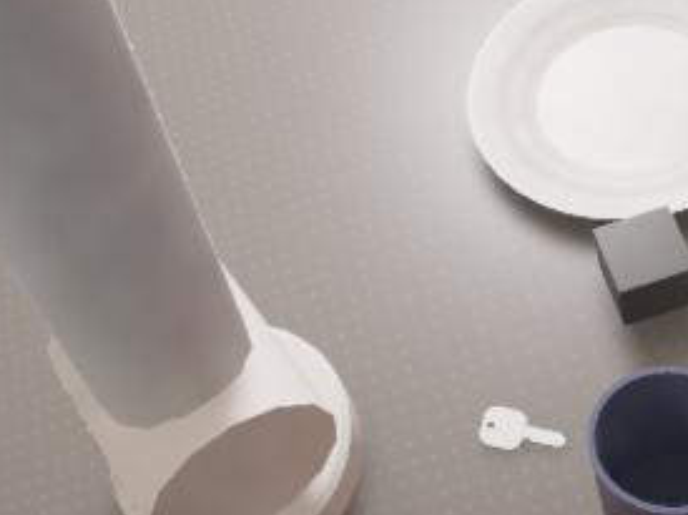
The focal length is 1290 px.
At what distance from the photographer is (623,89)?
803mm

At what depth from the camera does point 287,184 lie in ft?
2.738

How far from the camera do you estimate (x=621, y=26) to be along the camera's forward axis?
2.710 feet

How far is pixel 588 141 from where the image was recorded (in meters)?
0.791

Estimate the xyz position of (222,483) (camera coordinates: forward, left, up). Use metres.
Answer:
(0.627, 0.060, -0.111)

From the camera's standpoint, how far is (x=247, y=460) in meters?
0.625

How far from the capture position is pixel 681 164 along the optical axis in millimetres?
765

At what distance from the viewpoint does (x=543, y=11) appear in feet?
2.736

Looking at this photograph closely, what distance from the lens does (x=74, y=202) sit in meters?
0.459

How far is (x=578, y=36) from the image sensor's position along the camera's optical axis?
82.9 centimetres
